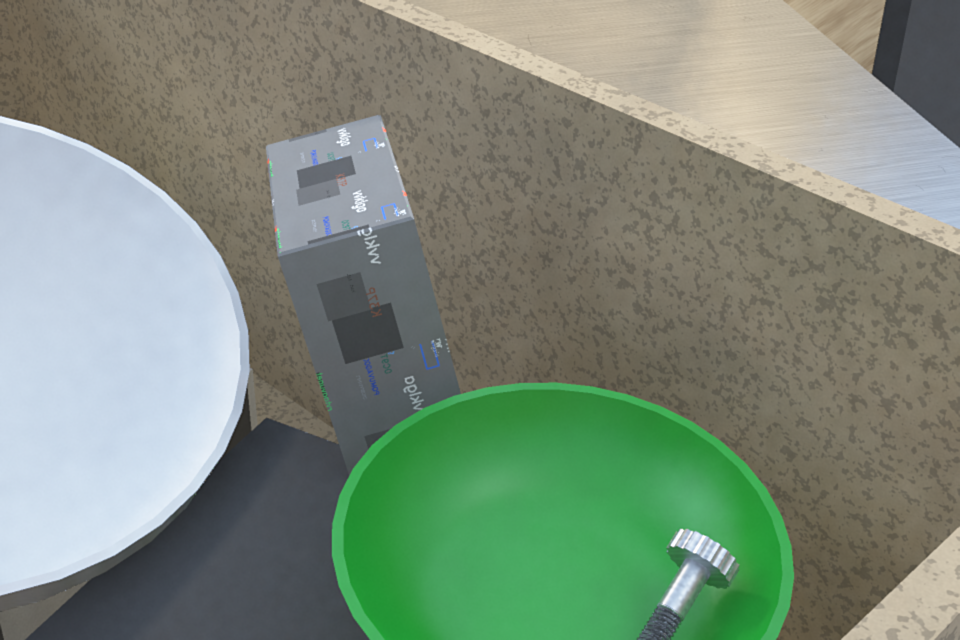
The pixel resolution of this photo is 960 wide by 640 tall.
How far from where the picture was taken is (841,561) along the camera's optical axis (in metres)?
0.46

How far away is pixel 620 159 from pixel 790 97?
1.794ft

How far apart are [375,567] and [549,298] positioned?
159 mm

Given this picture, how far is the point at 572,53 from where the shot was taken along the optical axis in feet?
3.35

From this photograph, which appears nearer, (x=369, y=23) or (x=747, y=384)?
(x=747, y=384)

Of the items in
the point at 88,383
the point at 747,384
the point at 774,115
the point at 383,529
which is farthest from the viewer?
the point at 774,115

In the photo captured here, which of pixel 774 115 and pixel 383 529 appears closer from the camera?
pixel 383 529

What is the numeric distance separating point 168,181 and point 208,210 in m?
0.03

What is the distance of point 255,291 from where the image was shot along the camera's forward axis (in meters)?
0.66

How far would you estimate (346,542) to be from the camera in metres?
0.37

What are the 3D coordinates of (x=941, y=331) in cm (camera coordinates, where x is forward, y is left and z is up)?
(39.4, -12.9, -0.3)

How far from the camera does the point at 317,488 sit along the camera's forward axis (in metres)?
0.44

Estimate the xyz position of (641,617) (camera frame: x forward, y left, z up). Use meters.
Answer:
(0.385, -0.044, -0.081)

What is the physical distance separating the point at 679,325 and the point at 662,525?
84 millimetres

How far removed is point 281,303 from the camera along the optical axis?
25.44 inches

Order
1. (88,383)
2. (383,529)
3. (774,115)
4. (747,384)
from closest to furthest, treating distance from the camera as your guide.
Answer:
(383,529) < (747,384) < (88,383) < (774,115)

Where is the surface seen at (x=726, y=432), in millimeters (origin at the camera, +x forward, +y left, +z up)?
(472, -82, -37)

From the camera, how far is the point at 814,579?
1.541 ft

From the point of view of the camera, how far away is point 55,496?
47.5cm

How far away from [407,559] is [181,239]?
0.17 meters

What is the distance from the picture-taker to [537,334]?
20.57 inches

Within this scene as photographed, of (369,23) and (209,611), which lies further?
(369,23)

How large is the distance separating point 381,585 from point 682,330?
14.6 centimetres
